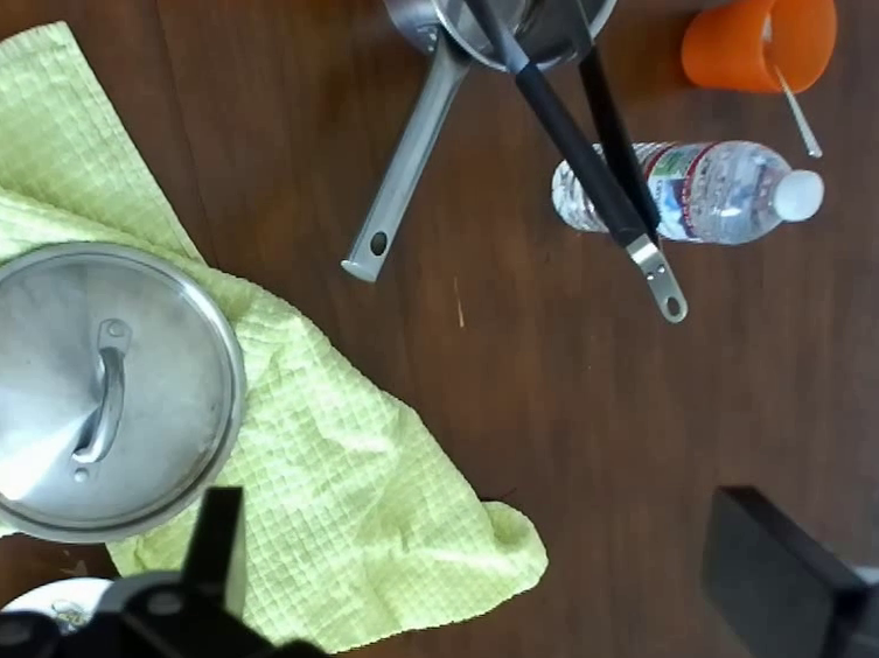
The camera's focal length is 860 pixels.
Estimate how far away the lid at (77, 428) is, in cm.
54.2
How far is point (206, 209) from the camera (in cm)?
54.7
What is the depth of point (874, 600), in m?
0.118
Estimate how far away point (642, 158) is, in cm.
58.5
